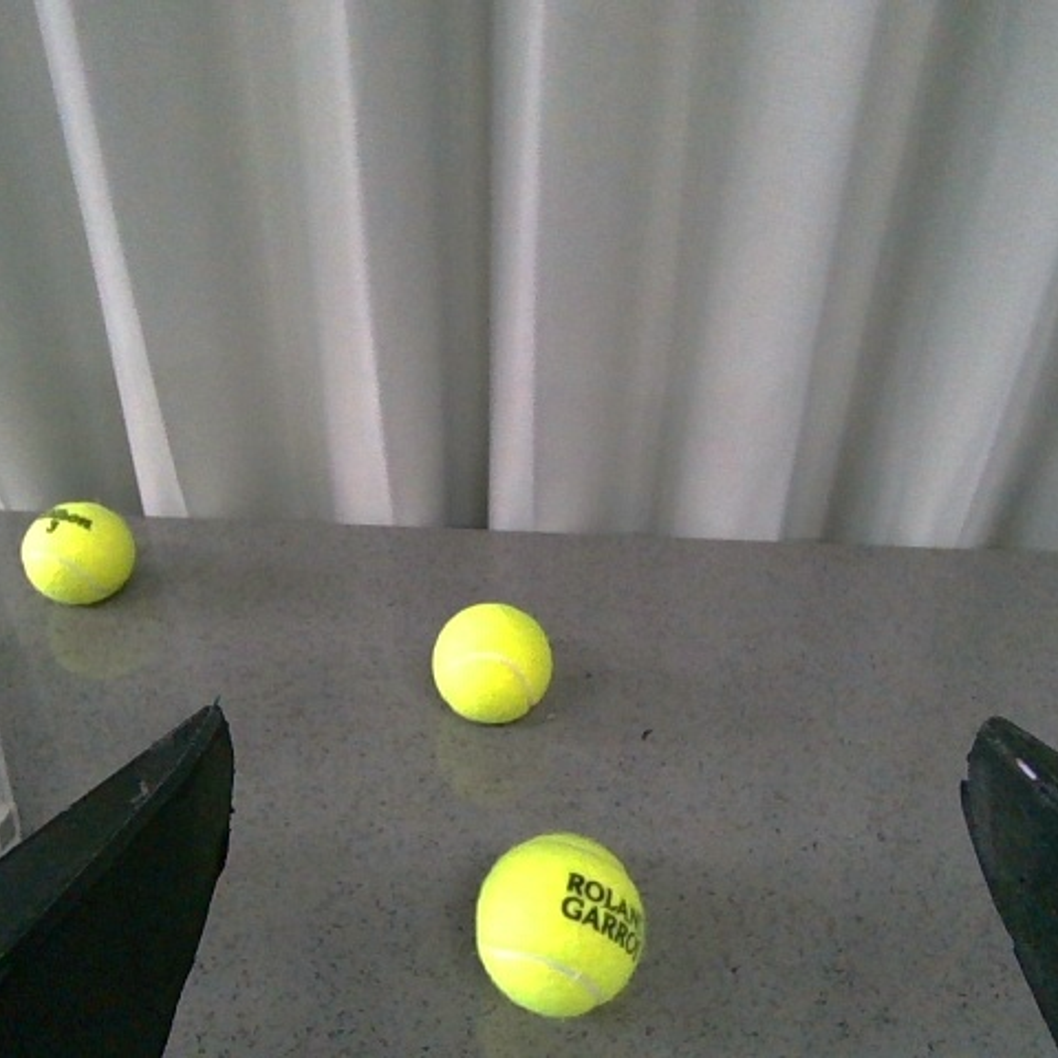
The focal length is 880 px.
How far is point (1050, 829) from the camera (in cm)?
8.4
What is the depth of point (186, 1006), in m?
0.36
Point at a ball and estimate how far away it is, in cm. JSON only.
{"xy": [563, 924], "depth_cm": 33.3}
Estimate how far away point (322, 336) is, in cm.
65.6
